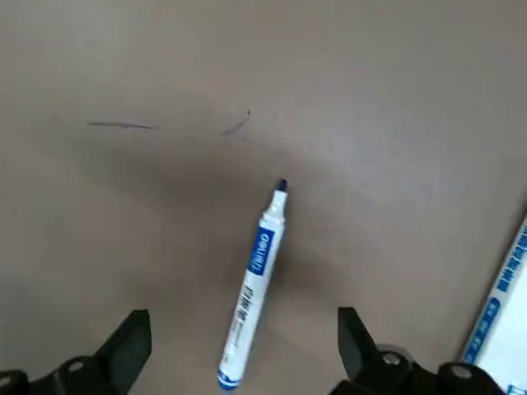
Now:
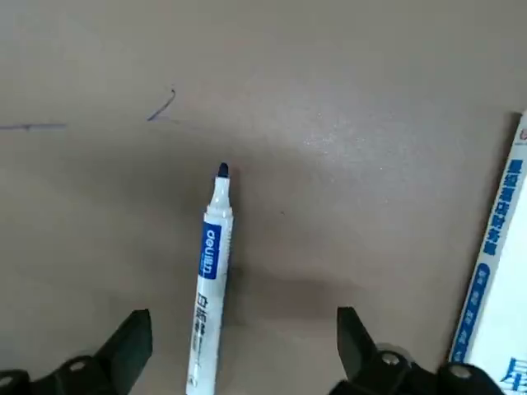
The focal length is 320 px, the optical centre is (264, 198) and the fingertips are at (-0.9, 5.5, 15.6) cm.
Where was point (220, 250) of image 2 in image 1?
[270, 252]
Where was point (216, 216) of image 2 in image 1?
[271, 222]
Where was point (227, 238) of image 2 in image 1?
[278, 242]
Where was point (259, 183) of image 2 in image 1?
[310, 199]
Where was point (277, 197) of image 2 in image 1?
[323, 213]
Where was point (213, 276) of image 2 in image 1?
[261, 273]
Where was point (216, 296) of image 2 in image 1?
[260, 290]
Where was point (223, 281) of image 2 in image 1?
[268, 278]
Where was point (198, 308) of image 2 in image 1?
[242, 297]
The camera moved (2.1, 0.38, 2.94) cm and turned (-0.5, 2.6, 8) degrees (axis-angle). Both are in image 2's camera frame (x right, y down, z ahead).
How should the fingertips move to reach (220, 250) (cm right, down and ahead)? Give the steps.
In image 1: (270, 252)
Lens distortion: small
Without the rotation = (270, 252) rotated by (0.5, -2.6, -8) degrees = (263, 249)
Parallax in x = 263 - 220 = 43 px
Pixels from centre = 263 - 264 = -1 px
Depth = (focal length · move right - pixels from centre · move ahead) / parallax = (320 · 2.1 - (-1) · 2.94) / 43 = (672 - (-2.94)) / 43 = 674.94 / 43 = 15.7 cm
Right of the camera = (x - centre x) · depth / focal length = (220 - 264) · 15.7 / 320 = -2.2 cm
Down from the camera = (y - centre y) · depth / focal length = (250 - 198) · 15.7 / 320 = 2.6 cm
Offset = (right, down, depth) - fingertips = (-2.2, 2.6, 15.7) - (-0.9, 5.5, 15.6) = (-1.3, -2.9, 0.1) cm
Between the fingers? no
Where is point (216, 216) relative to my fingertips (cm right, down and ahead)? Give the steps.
In image 1: (271, 222)
Lens distortion: small
Without the rotation = (271, 222) rotated by (0.5, -2.6, -8) degrees = (260, 219)
Parallax in x = 260 - 216 = 44 px
Pixels from centre = 260 - 264 = -4 px
Depth = (focal length · move right - pixels from centre · move ahead) / parallax = (320 · 2.1 - (-4) · 2.94) / 44 = (672 - (-11.76)) / 44 = 683.76 / 44 = 15.5 cm
Right of the camera = (x - centre x) · depth / focal length = (216 - 264) · 15.5 / 320 = -2.3 cm
Down from the camera = (y - centre y) · depth / focal length = (216 - 198) · 15.5 / 320 = 0.9 cm
Offset = (right, down, depth) - fingertips = (-2.3, 0.9, 15.5) - (-0.9, 5.5, 15.6) = (-1.4, -4.6, -0.1) cm
Between the fingers? no
